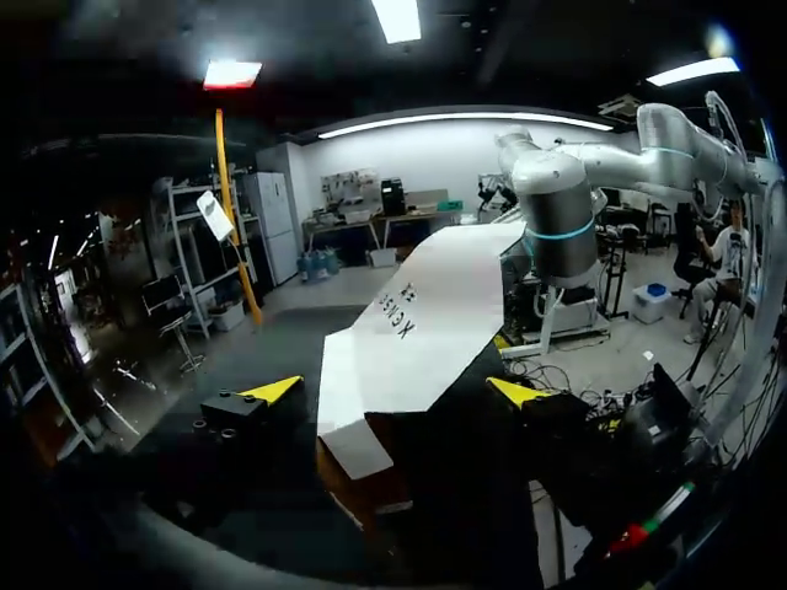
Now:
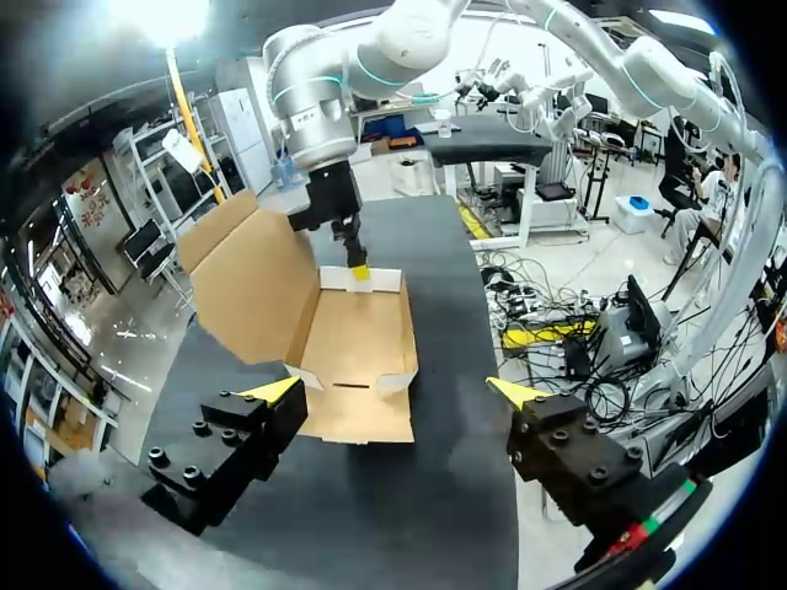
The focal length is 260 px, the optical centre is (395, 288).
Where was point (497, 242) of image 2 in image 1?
[518, 351]
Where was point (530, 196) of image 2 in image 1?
[552, 301]
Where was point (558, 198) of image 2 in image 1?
[580, 299]
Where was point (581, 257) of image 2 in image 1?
[602, 357]
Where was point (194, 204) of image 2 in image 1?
[218, 276]
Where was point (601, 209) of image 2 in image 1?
[621, 304]
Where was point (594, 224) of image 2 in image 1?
[614, 321]
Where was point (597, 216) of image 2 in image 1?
[616, 313]
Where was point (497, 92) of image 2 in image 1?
[520, 194]
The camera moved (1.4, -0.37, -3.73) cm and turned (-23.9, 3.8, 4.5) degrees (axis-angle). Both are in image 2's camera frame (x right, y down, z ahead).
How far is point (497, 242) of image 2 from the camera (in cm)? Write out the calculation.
Match in image 1: (518, 351)
Lens distortion: too large to triangulate
Estimated depth ~ 167.3 cm
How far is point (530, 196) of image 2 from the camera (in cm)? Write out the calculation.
Match in image 1: (552, 301)
Lens distortion: too large to triangulate
Estimated depth ~ 137.3 cm
